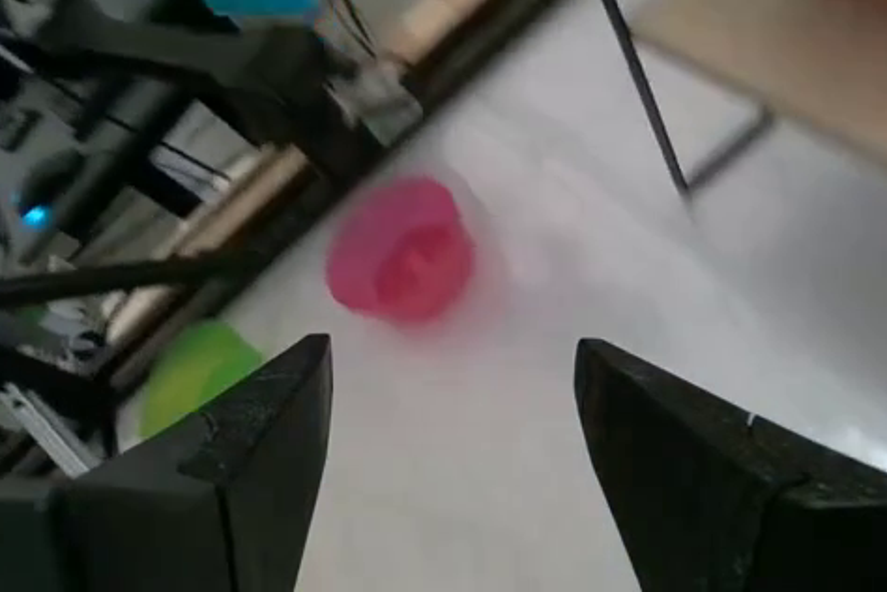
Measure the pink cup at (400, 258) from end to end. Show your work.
True size ≈ 12.1 cm
Opposite edges: (351, 308), (455, 204)
Apparent size = √((455 − 351)² + (308 − 204)²) = 147 px
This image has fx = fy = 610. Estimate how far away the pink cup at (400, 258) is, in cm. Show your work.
Distance from the camera = focal length × true size ÷ apparent size = 610 × 12.1 ÷ 147 = 50.2 cm
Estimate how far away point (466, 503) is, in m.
0.388
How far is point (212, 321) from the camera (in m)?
0.582
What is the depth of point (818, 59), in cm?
23.6
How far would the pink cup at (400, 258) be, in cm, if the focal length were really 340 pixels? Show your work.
Distance from the camera = focal length × true size ÷ apparent size = 340 × 12.1 ÷ 147 = 28.0 cm
